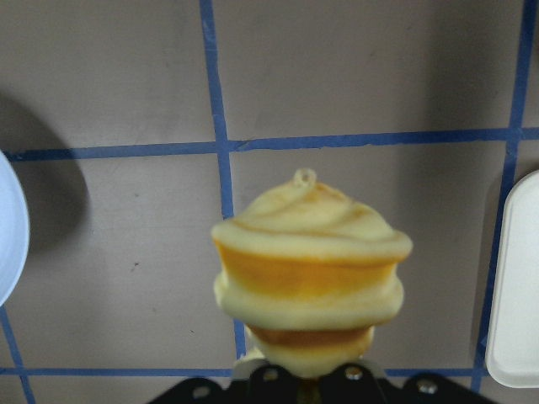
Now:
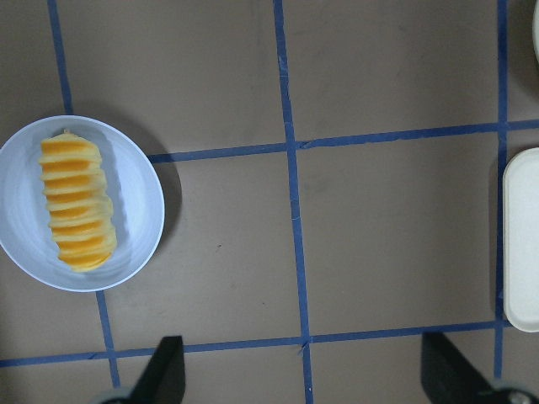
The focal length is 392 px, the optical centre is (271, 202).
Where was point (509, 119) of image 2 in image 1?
[524, 125]
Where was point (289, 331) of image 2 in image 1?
[223, 362]
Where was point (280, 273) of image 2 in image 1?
[212, 300]
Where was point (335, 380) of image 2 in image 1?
out of view
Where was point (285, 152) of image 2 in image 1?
[215, 154]
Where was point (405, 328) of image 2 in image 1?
hidden
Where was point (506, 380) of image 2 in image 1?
out of view
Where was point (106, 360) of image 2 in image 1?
[17, 377]
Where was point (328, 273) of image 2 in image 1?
hidden
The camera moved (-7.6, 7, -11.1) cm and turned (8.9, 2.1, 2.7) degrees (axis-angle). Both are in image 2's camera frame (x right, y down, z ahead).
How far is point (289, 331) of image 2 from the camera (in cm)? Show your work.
Same point in image 1: (223, 362)
Lens distortion: small
Corrected for the turn = (223, 362) rotated by (-8.9, -2.1, -2.7) degrees = (214, 442)
Disparity in y = 442 − 331 = 111 px
Pixels from centre = 442 − 202 = 240 px
Depth = (focal length × move down − pixels from centre × move ahead) ÷ disparity = (392 × 7 − 240 × (-11.1)) ÷ 111 = (2744 − (-2664)) ÷ 111 = 5408 ÷ 111 = 48.7 cm
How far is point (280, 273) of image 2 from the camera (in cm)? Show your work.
Same point in image 1: (212, 300)
Lens distortion: small
Corrected for the turn = (212, 300) rotated by (-8.9, -2.1, -2.7) degrees = (200, 372)
Disparity in y = 372 − 273 = 99 px
Pixels from centre = 372 − 202 = 170 px
Depth = (focal length × move down − pixels from centre × move ahead) ÷ disparity = (392 × 7 − 170 × (-11.1)) ÷ 99 = (2744 − (-1887)) ÷ 99 = 4631 ÷ 99 = 46.8 cm
